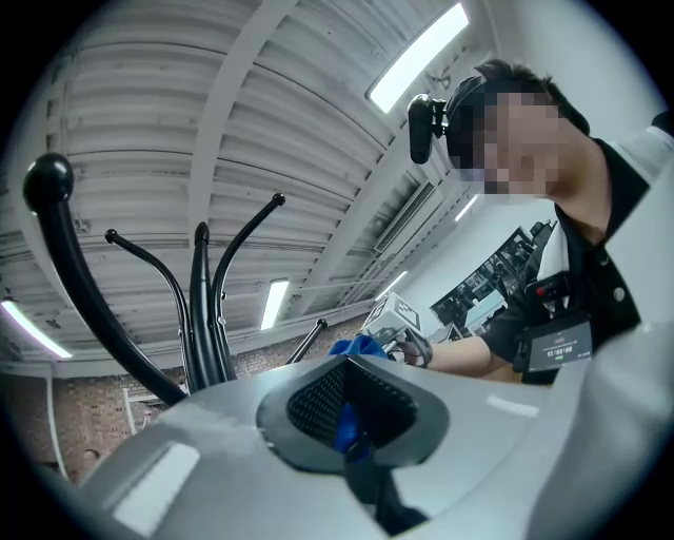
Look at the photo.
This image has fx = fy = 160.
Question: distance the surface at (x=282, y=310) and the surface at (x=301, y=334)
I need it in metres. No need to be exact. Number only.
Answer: 0.7

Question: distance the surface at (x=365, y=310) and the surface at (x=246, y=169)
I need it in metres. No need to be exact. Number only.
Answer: 4.7

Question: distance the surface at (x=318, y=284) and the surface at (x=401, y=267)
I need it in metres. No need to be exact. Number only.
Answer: 3.1

